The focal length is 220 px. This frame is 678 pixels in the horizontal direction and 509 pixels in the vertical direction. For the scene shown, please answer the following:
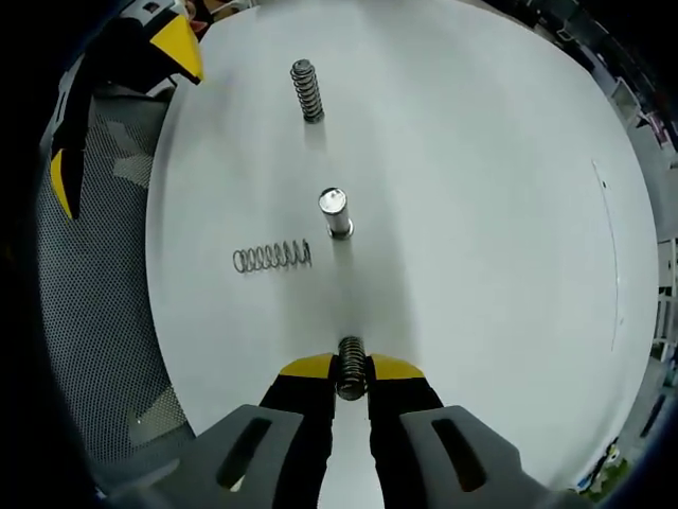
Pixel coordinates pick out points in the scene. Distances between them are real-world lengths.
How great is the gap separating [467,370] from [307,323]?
0.124m

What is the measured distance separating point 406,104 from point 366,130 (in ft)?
0.161

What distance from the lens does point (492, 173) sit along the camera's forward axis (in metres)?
0.148

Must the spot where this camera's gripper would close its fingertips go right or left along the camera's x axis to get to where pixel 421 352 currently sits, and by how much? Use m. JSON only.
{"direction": "right", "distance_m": 0.047}

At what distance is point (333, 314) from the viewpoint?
14.3cm

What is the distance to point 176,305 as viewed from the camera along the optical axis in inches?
5.75

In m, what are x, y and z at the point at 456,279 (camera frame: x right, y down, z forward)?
(0.075, 0.014, 0.142)

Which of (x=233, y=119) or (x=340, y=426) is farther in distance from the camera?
(x=233, y=119)

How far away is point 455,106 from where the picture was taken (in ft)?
0.504

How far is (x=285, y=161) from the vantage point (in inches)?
5.99

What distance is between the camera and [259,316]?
0.472 ft

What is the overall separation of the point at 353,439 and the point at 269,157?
0.230 meters

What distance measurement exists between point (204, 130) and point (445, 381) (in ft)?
0.984

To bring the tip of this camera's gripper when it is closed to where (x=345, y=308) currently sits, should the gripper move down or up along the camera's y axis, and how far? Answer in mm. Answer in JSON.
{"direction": "up", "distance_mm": 30}

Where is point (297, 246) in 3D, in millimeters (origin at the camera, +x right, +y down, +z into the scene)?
(-33, -8, 147)

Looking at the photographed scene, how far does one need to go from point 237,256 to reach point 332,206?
9.5 centimetres

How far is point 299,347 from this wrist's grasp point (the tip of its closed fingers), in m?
0.040

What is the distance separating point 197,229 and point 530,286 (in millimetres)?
276

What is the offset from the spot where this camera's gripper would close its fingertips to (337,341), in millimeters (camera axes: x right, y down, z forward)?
(-11, -7, 16)

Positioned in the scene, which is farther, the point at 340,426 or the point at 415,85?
the point at 415,85

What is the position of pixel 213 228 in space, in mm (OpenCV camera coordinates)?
(-103, -23, 150)

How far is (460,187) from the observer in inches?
5.80

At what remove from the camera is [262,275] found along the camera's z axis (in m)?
0.146

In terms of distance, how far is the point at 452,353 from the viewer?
0.138 meters
